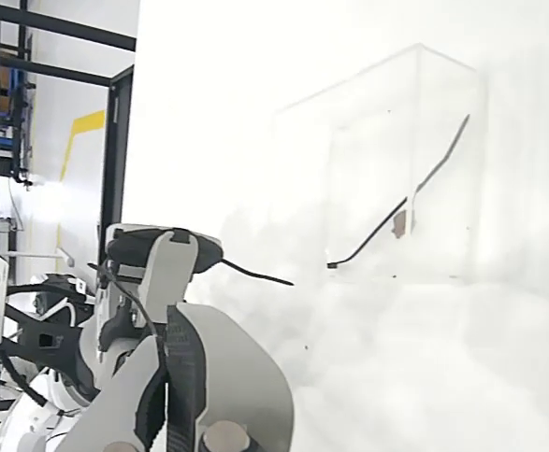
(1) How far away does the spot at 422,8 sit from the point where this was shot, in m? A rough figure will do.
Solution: 0.25 m or so.
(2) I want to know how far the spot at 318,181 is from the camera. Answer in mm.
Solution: It's 299 mm away.
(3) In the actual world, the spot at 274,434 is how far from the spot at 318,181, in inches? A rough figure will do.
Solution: I'd say 9 in.
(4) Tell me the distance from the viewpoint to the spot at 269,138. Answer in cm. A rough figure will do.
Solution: Looks like 34 cm.
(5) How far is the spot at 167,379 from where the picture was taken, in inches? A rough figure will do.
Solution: Estimated at 4 in.
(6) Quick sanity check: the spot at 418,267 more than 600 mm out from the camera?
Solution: No.
